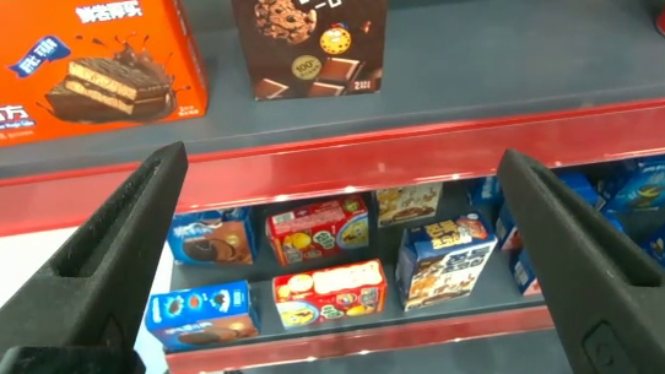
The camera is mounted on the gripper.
**Question:** Need depth of the spot at (444,153) from the camera.
A. 16.8 inches
B. 6.1 inches
C. 27.9 inches
D. 10.1 inches
**Answer:** D. 10.1 inches

**Question:** Now find how far the spot at (317,217) is from the spot at (77,99).
A. 14.1 inches
B. 8.0 inches
**Answer:** A. 14.1 inches

**Question:** the camera and the spot at (285,190) less than 4 inches apart?
A. Yes
B. No
**Answer:** B. No

